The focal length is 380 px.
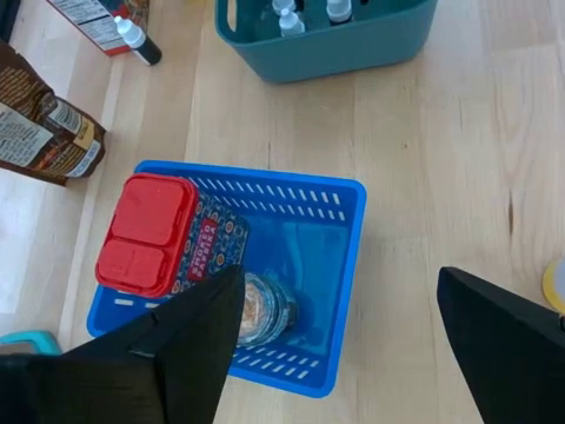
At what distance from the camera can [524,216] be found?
0.23 metres

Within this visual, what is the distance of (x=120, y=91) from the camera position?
364mm

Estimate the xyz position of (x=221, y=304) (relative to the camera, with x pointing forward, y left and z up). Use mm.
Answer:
(86, 13, -21)

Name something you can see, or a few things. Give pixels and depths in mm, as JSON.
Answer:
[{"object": "red-lidded carton", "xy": [154, 246], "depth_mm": 205}, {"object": "blue tray", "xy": [336, 201], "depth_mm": 228}]

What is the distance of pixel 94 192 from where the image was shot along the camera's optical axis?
1.110ft

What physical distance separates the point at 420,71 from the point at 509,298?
238mm

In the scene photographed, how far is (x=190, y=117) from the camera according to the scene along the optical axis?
1.085 feet

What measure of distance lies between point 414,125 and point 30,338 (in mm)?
331

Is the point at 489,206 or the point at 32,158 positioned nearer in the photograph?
the point at 489,206

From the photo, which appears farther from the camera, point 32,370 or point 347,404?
point 347,404

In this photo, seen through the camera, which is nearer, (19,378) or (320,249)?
(19,378)

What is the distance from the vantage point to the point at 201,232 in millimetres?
224

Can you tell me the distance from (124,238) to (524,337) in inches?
7.63

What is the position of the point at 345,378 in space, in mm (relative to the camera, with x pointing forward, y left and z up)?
(233, -39, -103)

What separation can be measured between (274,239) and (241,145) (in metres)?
0.08

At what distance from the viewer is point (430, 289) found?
9.15 inches

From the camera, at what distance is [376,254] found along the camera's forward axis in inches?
9.80

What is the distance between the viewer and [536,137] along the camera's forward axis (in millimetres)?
238
